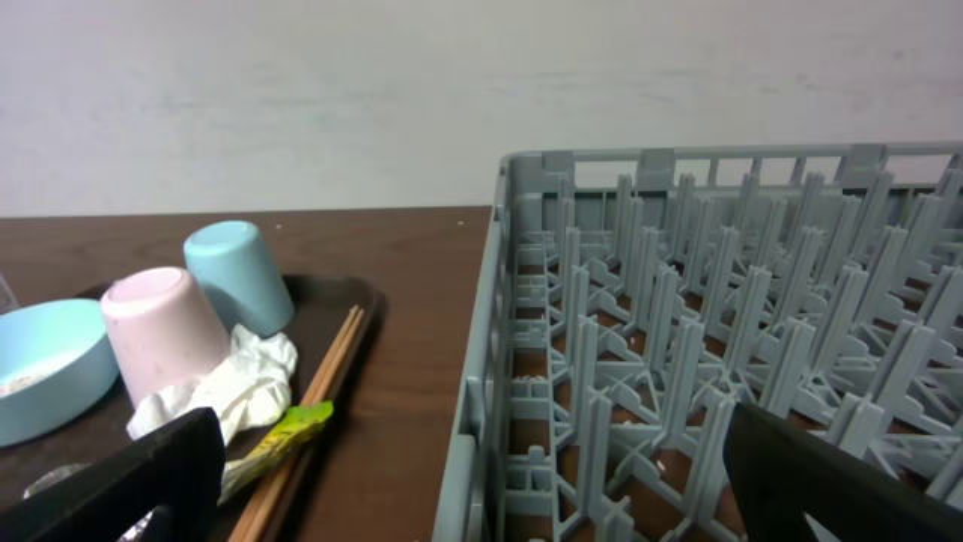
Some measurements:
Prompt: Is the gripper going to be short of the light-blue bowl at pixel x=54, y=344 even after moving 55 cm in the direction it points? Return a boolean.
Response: False

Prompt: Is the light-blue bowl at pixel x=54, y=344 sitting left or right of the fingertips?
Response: Left

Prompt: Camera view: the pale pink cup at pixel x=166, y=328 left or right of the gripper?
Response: Left

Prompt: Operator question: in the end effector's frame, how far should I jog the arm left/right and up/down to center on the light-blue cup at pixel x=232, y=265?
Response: Left by 18.8 cm / down by 8.0 cm

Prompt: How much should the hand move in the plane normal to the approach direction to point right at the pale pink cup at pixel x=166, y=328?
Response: Left by 19.8 cm / down by 9.1 cm

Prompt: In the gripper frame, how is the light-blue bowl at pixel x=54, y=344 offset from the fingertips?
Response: Left by 33.4 cm / down by 14.1 cm / forward by 24.8 cm

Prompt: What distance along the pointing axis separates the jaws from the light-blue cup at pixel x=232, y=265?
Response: Roughly 26.4 cm

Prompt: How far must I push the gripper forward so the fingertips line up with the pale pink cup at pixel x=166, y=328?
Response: Roughly 19.0 cm

